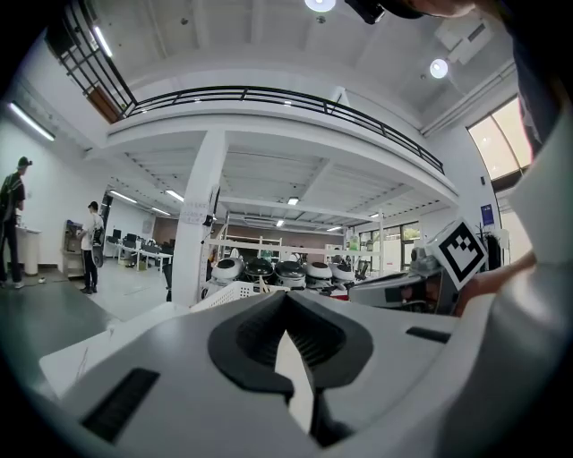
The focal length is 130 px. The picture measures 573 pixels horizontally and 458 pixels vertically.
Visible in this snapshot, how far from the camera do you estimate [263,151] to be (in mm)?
1950

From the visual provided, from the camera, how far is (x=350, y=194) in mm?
3213

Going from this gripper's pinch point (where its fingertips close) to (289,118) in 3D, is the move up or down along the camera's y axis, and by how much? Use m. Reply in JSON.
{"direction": "up", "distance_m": 1.347}

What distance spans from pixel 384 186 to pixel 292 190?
2.169 meters

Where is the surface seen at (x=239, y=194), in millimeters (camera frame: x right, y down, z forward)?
(-1337, -959, 3716)

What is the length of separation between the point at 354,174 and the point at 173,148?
3.307m

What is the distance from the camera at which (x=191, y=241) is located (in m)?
1.046

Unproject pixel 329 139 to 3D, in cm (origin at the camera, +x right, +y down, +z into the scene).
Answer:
(53.5, -108.7, 143.9)

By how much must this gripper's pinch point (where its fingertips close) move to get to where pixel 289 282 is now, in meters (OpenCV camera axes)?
(0.024, 0.442, 1.068)

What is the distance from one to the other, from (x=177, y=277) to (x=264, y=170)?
2.228m

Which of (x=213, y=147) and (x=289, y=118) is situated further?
(x=289, y=118)

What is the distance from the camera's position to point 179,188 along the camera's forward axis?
10.482 ft

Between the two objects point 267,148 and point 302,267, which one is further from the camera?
point 267,148

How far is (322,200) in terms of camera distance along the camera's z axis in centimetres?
379.4

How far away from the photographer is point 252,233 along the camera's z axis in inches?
221.90

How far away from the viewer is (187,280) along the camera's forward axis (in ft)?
3.278

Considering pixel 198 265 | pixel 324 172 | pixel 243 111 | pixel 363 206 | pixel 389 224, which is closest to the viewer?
pixel 198 265

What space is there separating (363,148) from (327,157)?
0.534 meters

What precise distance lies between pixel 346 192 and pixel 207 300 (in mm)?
3464

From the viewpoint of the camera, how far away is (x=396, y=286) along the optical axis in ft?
0.441

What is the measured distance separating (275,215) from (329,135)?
123.3 cm

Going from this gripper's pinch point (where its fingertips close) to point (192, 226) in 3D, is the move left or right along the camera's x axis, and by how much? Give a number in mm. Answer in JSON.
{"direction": "left", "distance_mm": 841}

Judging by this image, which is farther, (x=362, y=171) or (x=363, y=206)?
(x=363, y=206)

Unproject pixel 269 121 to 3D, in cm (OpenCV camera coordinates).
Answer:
(-19.8, -124.4, 133.1)

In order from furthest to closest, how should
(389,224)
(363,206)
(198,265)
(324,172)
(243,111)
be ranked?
(389,224), (363,206), (324,172), (243,111), (198,265)

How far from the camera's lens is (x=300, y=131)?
1380mm

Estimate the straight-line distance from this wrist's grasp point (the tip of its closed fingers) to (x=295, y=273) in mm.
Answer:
1187
